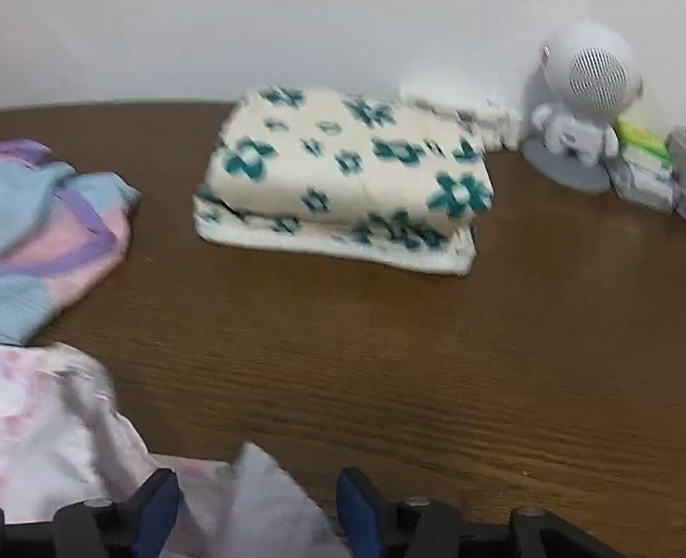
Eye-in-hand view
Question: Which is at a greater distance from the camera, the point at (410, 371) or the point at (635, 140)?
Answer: point at (635, 140)

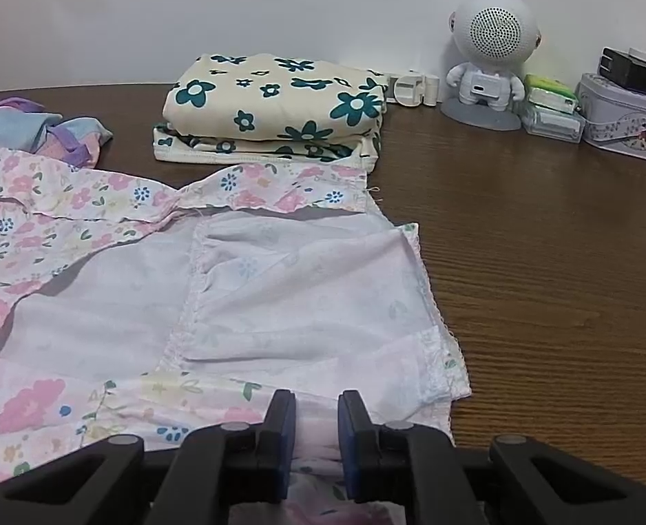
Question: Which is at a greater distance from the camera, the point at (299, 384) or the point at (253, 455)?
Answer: point at (299, 384)

